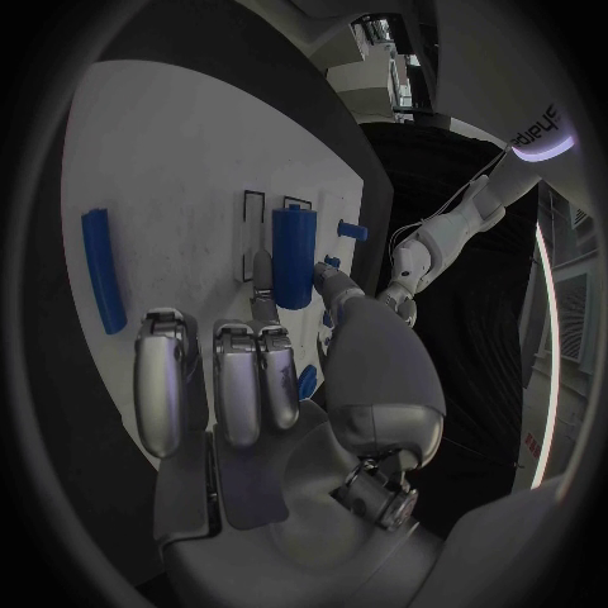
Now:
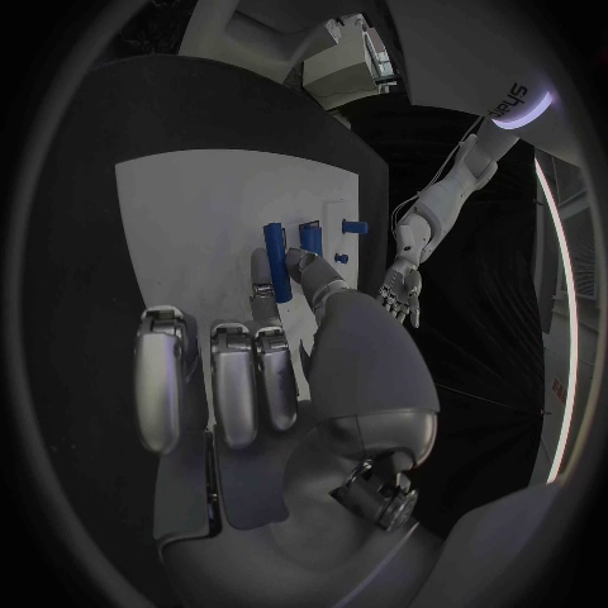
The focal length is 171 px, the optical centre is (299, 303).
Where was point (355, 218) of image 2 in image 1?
[354, 222]
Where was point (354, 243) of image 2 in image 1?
[348, 249]
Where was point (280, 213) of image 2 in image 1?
[265, 177]
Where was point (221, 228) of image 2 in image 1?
[179, 165]
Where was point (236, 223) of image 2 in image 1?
[201, 166]
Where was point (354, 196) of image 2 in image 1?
[356, 201]
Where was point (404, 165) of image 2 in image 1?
[408, 197]
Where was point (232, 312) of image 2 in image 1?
[175, 283]
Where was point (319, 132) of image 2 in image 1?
[330, 114]
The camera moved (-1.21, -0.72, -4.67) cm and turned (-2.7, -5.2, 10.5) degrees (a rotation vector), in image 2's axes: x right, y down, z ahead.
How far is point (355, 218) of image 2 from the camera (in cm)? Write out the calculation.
In image 1: (354, 222)
Lens distortion: too large to triangulate
Depth by eye ≈ 32.5 cm
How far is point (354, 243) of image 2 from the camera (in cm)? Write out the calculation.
In image 1: (348, 249)
Lens distortion: too large to triangulate
Depth by eye ≈ 33.8 cm
